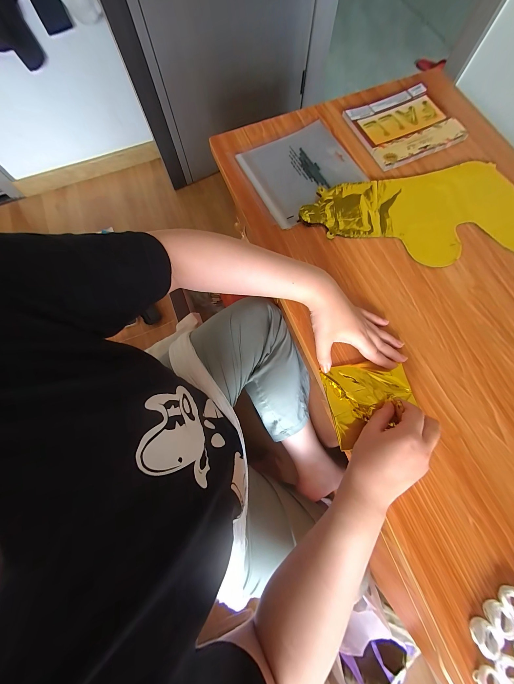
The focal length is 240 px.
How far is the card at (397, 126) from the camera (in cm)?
48.3
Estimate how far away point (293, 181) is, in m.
0.458
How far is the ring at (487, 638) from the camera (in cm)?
27.2
